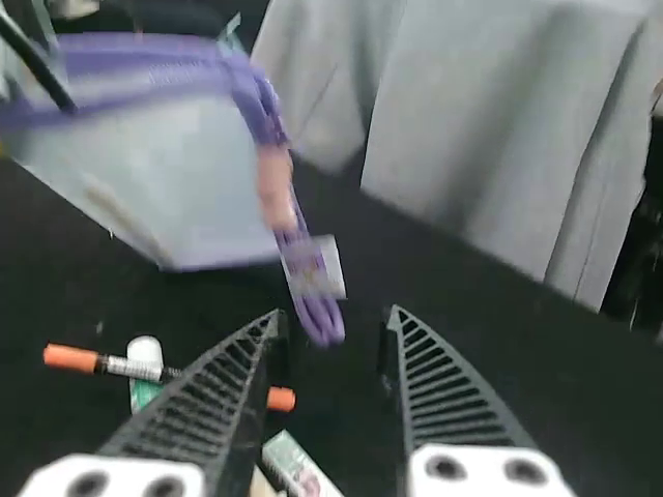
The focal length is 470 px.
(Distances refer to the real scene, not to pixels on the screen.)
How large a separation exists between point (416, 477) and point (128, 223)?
0.914ft

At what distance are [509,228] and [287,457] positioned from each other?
520 millimetres

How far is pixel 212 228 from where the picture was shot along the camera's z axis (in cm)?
31.9

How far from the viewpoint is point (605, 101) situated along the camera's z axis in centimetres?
53.5

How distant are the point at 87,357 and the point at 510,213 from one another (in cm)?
56.8

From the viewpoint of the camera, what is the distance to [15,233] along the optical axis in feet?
1.27

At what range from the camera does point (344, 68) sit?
0.73 meters

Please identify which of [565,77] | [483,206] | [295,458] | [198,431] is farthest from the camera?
[483,206]

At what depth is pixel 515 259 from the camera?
67.7 centimetres

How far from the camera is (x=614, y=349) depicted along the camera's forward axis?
391 mm

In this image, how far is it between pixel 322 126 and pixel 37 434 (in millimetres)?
636

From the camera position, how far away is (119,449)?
8.1 centimetres

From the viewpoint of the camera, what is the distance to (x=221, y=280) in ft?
1.26

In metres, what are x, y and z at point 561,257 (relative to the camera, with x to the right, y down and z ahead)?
(0.334, 0.017, 0.667)

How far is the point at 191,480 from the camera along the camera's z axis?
2.88 inches

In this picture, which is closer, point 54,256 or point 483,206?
point 54,256

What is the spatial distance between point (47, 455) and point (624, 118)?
0.62 metres

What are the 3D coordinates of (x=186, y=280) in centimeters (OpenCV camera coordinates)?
(-11.2, 2.8, 37.8)

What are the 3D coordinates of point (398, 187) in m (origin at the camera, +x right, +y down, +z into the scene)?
(0.113, -0.089, 0.734)

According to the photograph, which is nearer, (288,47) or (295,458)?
(295,458)

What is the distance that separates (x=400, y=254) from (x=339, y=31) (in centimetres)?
42.0

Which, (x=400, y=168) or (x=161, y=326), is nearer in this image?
(x=161, y=326)

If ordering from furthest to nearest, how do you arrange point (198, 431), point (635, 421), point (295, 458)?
point (635, 421) > point (295, 458) > point (198, 431)
